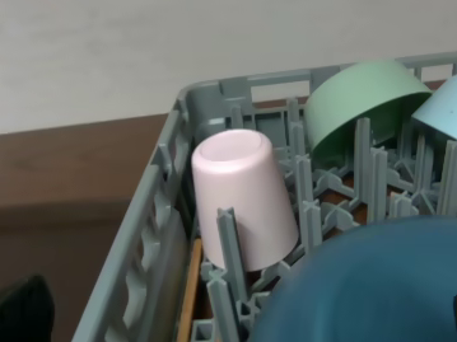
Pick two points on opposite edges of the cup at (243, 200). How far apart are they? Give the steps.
True size ≈ 10.2 cm
Edge pixels: (230, 130), (256, 270)
Apparent size = √((256 - 230)² + (270 - 130)²) = 142 px
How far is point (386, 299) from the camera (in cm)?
16.5
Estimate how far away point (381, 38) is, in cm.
57.3
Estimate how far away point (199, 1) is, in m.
0.548
